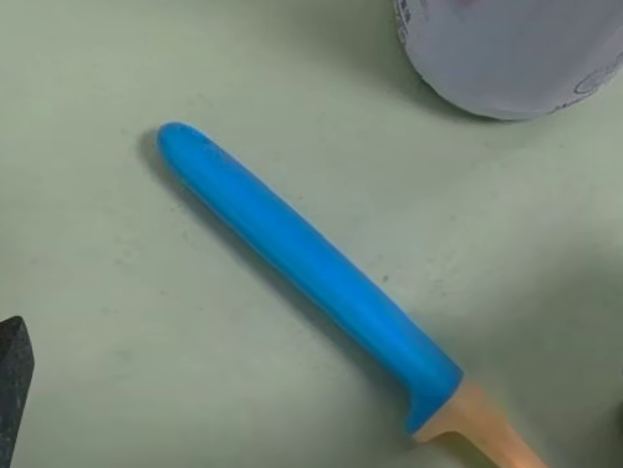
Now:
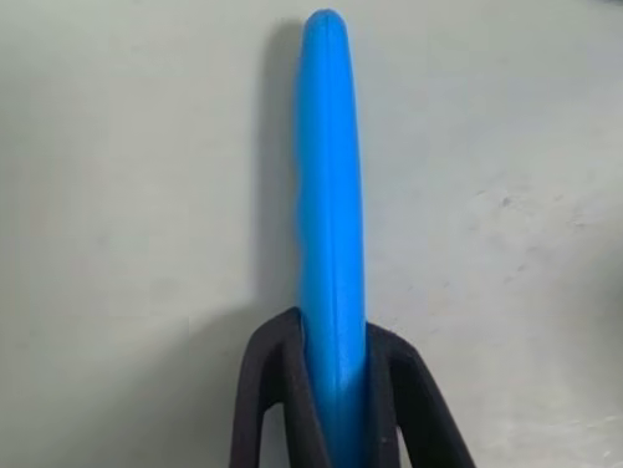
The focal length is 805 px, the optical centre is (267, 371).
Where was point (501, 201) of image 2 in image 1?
[381, 277]
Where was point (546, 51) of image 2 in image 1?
[409, 162]
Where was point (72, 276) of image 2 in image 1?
[48, 351]
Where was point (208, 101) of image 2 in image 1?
[150, 212]
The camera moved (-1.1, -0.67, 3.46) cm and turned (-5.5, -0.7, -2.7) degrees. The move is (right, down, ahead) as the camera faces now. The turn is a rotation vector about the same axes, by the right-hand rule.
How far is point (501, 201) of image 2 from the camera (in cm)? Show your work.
Match in image 1: (381, 277)
Lens distortion: small
Without the rotation = (381, 277) rotated by (5.5, 0.7, 2.7) degrees = (399, 203)
Shift in x = 399 - 501 = -102 px
Pixels from centre = 399 - 267 = 132 px
Depth = (focal length * move right - pixels from centre * move ahead) / shift = (805 * (-1.1) - 132 * 3.46) / (-102) = (-885.5 - 456.72) / (-102) = -1342.22 / (-102) = 13.2 cm
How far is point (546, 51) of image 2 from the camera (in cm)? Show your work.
Match in image 1: (409, 162)
Lens distortion: small
Without the rotation = (409, 162) rotated by (5.5, 0.7, 2.7) degrees = (435, 84)
Shift in x = 435 - 546 = -111 px
Pixels from centre = 435 - 267 = 168 px
Depth = (focal length * move right - pixels from centre * move ahead) / shift = (805 * (-1.1) - 168 * 3.46) / (-111) = (-885.5 - 581.28) / (-111) = -1466.78 / (-111) = 13.2 cm
